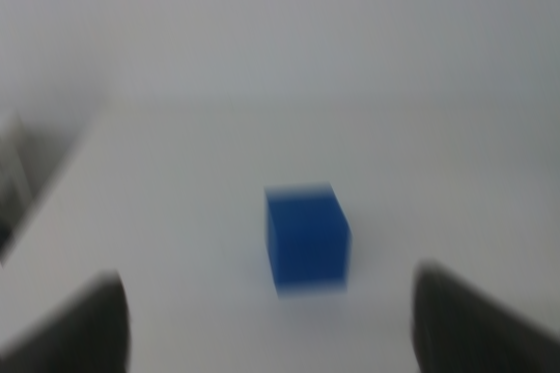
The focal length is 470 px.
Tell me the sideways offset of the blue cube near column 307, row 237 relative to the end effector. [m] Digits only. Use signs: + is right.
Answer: +0.028
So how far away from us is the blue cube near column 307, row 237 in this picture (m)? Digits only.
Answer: 0.308
